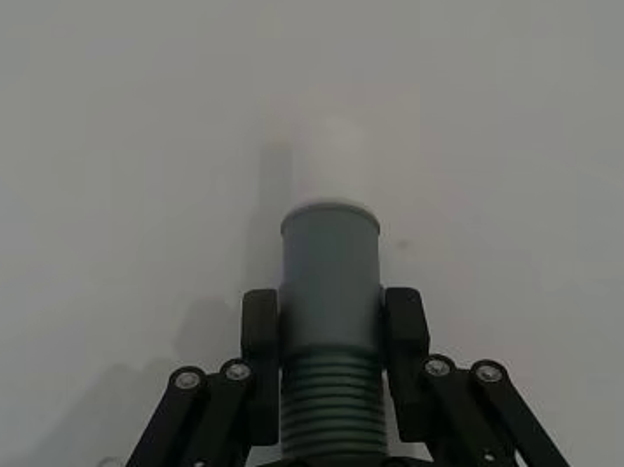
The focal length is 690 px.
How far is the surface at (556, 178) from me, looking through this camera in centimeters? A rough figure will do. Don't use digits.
Twenty-two centimetres

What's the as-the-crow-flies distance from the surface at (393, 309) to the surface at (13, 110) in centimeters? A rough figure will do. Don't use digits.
Sixteen centimetres

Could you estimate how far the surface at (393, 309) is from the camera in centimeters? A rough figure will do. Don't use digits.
Sixteen centimetres

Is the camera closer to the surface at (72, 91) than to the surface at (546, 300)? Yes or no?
No

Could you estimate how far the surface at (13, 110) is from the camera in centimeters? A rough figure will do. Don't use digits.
Twenty-four centimetres

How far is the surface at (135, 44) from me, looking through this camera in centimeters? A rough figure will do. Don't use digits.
Twenty-five centimetres

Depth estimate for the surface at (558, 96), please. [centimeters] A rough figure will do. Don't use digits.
Twenty-four centimetres

